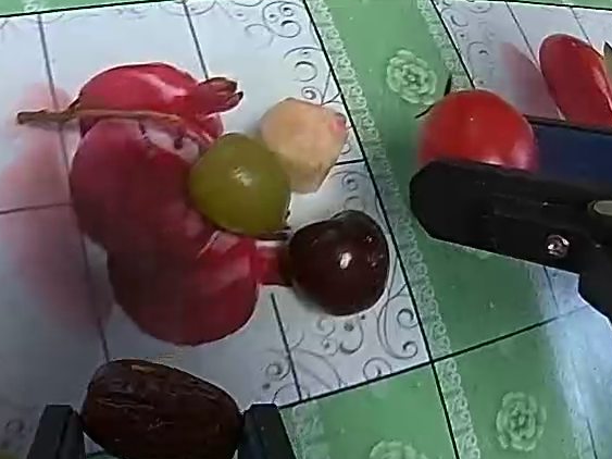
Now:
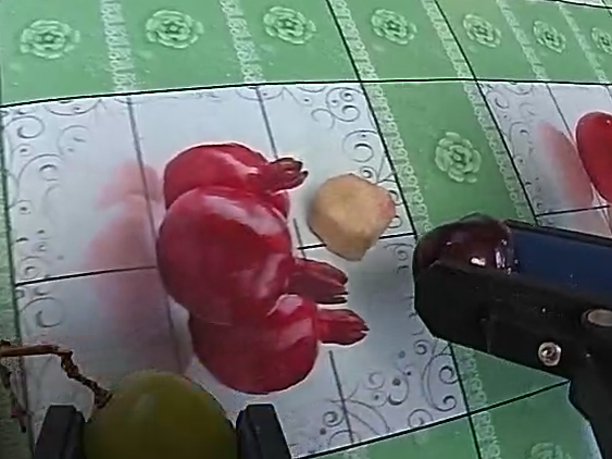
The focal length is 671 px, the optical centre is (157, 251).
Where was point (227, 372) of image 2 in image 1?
[154, 322]
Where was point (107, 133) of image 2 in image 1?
[14, 56]
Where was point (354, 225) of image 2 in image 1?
[298, 153]
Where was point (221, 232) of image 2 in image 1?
[145, 161]
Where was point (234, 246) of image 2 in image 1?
[160, 177]
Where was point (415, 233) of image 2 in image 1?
[366, 160]
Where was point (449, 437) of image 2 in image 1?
[410, 389]
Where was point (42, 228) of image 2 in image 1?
out of view
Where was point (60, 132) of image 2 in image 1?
out of view
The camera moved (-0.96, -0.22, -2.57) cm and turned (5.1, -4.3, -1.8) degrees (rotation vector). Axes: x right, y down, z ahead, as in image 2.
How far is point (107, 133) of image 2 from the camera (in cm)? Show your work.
In image 1: (14, 56)
Lens distortion: too large to triangulate
Depth ≈ 23.0 cm
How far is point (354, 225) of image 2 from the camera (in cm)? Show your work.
In image 1: (298, 153)
Lens distortion: too large to triangulate
Depth ≈ 20.7 cm
